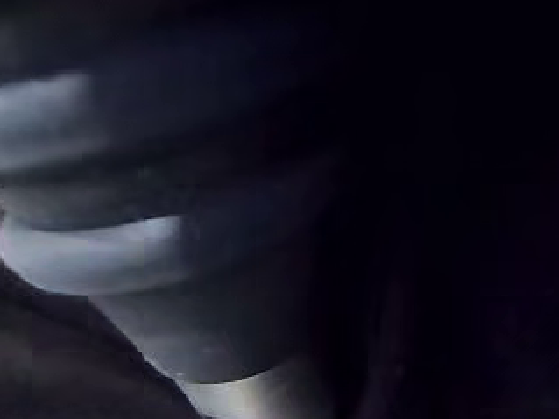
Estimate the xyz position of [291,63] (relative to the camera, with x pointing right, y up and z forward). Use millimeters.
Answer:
(1, 13, 51)

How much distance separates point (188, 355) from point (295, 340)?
0.044 feet

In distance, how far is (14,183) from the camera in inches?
2.11

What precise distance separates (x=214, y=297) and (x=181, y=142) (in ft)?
0.060

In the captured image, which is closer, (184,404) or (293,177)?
(293,177)

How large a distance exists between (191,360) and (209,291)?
1.3 cm

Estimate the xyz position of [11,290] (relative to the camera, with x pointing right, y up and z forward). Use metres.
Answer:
(-0.051, -0.016, 0.108)

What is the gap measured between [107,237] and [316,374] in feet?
0.113

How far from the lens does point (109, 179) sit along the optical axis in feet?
0.171

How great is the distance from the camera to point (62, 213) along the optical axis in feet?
0.184

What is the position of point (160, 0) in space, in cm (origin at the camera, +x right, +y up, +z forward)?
(-0.9, 1.6, 4.5)

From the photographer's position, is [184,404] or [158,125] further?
[184,404]

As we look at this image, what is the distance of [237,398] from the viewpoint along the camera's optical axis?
73 mm

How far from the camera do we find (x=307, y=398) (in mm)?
74

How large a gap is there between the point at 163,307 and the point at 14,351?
6.0 cm

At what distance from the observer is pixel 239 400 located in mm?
73

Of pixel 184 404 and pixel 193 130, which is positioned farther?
pixel 184 404

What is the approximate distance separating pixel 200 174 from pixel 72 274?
1.7 cm

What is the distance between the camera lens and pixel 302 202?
58 mm

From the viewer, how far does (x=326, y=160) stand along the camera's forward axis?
58 mm

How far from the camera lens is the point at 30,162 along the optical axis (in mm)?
51
